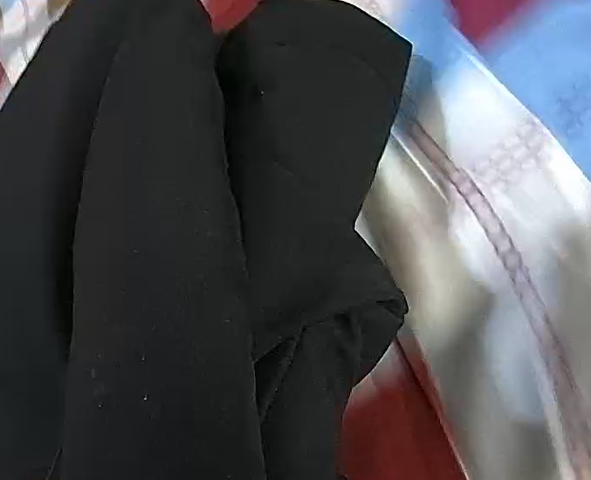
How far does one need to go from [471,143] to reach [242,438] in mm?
165

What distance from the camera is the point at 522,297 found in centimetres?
17.7

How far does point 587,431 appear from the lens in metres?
0.147

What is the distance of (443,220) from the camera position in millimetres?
205

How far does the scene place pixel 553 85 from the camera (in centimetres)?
19.1

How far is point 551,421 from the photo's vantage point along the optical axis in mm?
155

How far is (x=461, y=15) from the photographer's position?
220mm

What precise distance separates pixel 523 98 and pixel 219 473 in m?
0.184

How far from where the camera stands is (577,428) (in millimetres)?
149

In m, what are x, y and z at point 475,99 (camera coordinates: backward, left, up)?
(-0.210, -0.076, 0.058)

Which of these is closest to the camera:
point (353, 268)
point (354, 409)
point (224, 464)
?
point (224, 464)

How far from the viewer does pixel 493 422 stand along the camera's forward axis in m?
0.166

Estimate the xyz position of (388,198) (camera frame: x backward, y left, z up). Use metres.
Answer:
(-0.221, -0.039, 0.017)

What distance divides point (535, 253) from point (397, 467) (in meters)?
0.089

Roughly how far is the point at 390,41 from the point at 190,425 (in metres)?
0.164

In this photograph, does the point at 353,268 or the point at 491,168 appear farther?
the point at 491,168

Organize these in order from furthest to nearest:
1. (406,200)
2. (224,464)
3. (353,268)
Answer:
1. (406,200)
2. (353,268)
3. (224,464)

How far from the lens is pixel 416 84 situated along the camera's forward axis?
0.746 feet

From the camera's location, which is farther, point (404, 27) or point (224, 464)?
point (404, 27)

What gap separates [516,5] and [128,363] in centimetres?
21.2

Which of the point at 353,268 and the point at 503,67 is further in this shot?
the point at 503,67

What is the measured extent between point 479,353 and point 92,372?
0.137m

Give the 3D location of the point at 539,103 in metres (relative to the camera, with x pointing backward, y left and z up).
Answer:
(-0.194, -0.098, 0.055)
